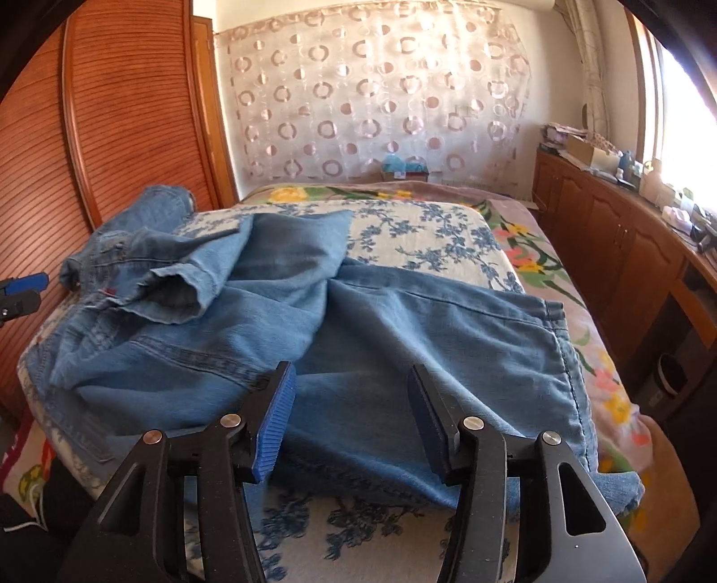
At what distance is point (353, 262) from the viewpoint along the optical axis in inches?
9.42

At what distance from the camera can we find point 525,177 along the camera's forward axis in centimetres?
164.0

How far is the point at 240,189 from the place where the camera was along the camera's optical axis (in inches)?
87.11

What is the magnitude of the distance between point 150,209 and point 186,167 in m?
0.906

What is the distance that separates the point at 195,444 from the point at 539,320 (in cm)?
21.8

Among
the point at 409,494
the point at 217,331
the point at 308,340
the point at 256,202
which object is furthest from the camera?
the point at 256,202

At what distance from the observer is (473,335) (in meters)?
0.170

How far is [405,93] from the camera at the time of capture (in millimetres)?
1514

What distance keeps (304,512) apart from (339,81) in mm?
2172

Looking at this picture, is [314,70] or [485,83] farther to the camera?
[314,70]

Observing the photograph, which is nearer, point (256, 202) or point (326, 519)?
point (326, 519)

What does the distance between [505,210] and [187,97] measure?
1.592m

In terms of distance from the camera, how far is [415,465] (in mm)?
107

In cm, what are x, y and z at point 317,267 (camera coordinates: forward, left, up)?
(19.4, 2.4, 2.1)

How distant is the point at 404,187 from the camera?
4.085 feet

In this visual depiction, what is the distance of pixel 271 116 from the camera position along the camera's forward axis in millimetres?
1753

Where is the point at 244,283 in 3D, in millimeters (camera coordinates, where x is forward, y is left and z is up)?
(172, 70, 10)
